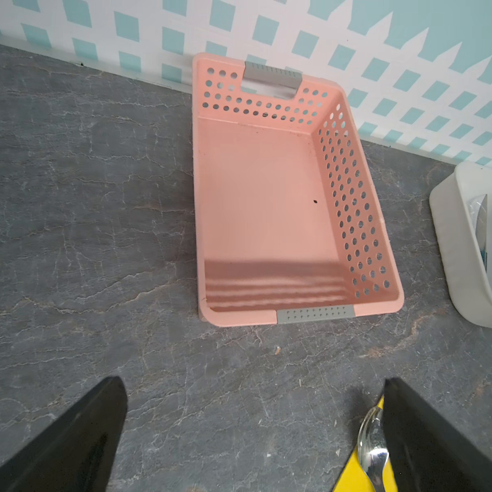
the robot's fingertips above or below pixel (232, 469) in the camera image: above
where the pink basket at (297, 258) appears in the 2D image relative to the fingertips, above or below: above
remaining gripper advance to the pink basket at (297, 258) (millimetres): 245
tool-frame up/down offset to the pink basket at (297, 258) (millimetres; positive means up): -95
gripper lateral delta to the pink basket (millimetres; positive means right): 62
